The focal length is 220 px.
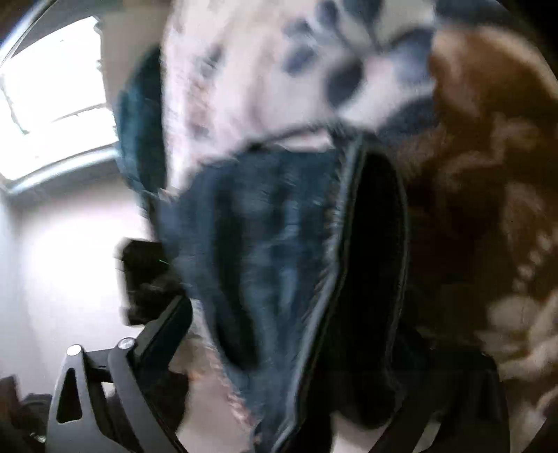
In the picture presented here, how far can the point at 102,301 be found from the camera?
1.650 meters

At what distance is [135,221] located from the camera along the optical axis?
81.16 inches

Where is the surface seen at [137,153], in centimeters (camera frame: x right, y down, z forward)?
(-63.5, -37.3, 80.5)

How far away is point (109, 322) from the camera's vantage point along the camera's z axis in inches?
63.76

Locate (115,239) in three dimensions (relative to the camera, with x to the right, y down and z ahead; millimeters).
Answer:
(-1765, 61, 1921)

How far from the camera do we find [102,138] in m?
1.407

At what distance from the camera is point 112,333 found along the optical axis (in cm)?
159.2

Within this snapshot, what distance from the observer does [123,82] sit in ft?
3.212

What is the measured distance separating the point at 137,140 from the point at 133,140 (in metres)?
0.027

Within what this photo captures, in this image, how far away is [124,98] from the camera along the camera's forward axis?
0.704 meters

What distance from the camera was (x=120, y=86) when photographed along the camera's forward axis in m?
1.005

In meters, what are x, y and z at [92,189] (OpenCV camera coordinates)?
(-2.131, -0.514, 1.815)

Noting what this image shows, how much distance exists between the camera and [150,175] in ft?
2.886
